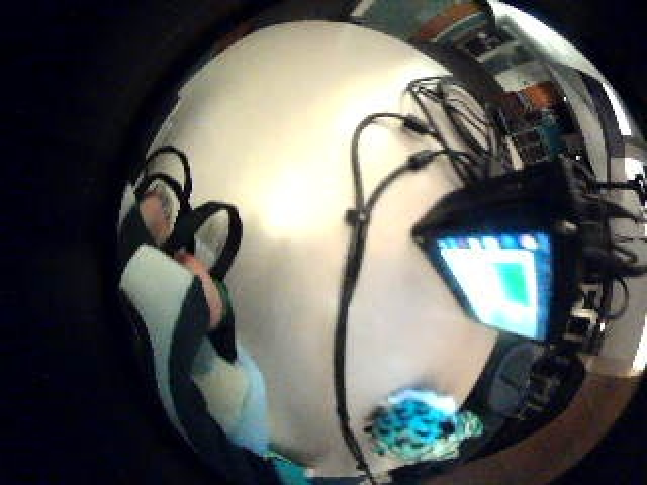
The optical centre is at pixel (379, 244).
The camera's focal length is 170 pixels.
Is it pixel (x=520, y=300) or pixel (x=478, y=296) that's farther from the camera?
pixel (x=478, y=296)
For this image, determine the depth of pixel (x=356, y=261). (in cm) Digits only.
10.1
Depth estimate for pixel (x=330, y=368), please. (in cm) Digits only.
9.4
